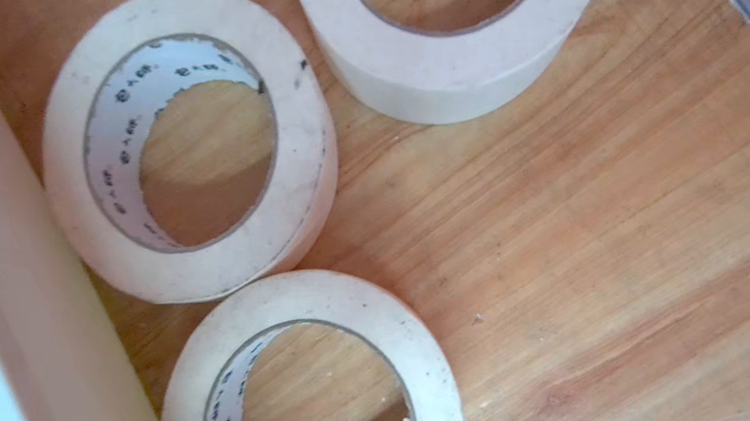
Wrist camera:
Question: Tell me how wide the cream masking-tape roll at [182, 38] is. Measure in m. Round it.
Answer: 0.11 meters

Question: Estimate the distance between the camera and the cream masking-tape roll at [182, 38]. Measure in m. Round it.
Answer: 0.17 meters

